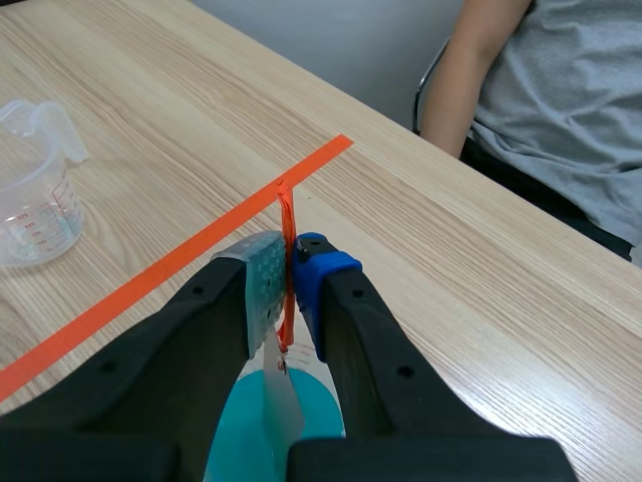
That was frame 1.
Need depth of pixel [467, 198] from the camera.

About 404 millimetres

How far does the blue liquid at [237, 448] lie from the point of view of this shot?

About 221 millimetres

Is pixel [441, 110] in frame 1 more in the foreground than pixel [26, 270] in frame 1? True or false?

False

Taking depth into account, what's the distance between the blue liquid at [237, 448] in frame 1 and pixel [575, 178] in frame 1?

About 598 millimetres

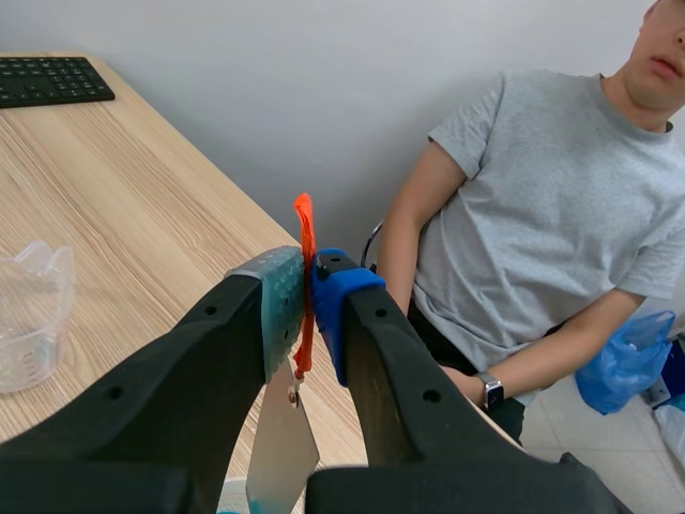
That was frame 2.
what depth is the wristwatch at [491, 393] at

About 707 millimetres

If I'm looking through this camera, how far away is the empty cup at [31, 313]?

About 416 millimetres

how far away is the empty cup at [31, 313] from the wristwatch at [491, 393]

About 657 millimetres

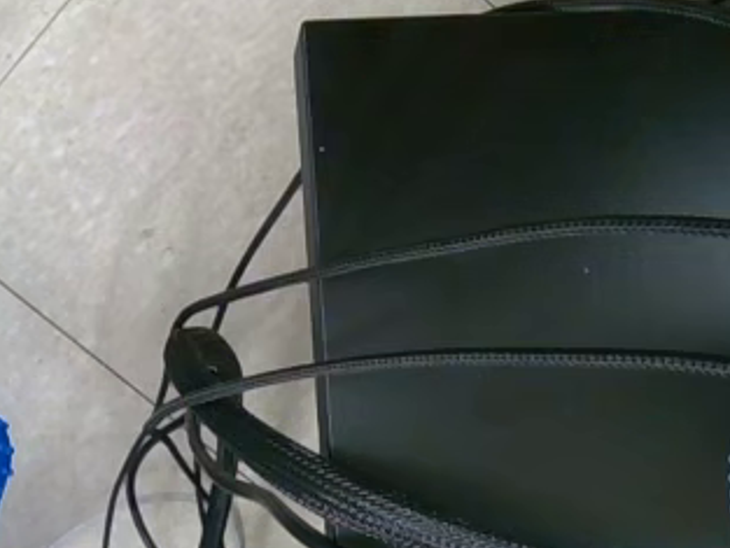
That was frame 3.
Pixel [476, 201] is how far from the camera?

About 303 millimetres

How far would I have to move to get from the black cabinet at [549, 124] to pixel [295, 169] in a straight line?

About 512 millimetres

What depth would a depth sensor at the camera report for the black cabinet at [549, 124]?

About 309 millimetres

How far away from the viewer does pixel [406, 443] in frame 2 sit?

About 61 millimetres

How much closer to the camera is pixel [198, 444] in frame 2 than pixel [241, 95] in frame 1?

392 millimetres

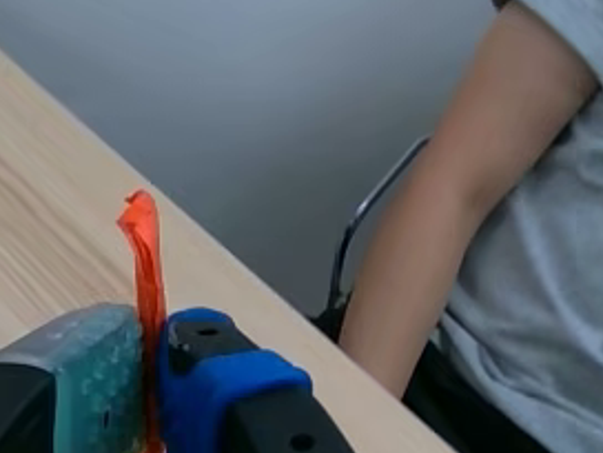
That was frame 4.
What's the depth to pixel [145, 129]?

About 1016 millimetres

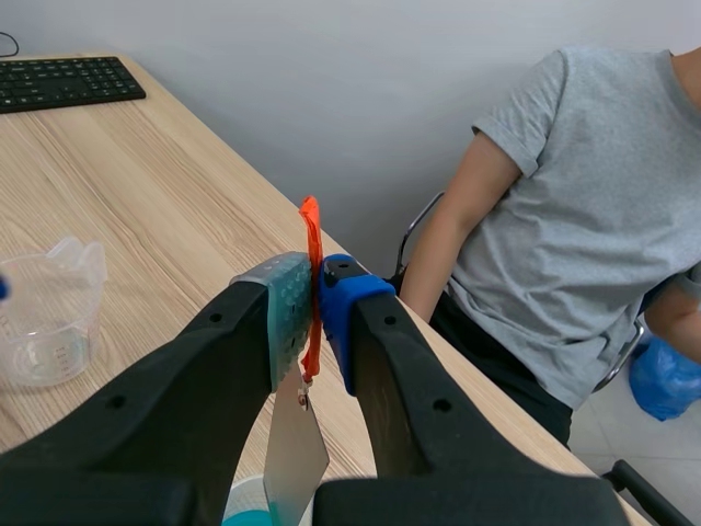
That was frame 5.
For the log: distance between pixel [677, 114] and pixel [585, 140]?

About 129 millimetres

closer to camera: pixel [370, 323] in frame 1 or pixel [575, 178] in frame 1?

Pixel [370, 323] in frame 1

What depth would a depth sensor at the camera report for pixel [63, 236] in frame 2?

About 495 millimetres

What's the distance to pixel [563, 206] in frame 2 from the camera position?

About 719 millimetres

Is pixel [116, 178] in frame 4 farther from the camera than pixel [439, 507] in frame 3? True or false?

True

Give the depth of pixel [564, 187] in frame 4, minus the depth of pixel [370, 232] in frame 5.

-391 millimetres

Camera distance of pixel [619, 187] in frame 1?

About 590 millimetres

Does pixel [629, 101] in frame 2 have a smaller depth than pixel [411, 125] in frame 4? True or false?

True

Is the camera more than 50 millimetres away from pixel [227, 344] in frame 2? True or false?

True

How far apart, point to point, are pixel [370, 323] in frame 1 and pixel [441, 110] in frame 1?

About 617 millimetres

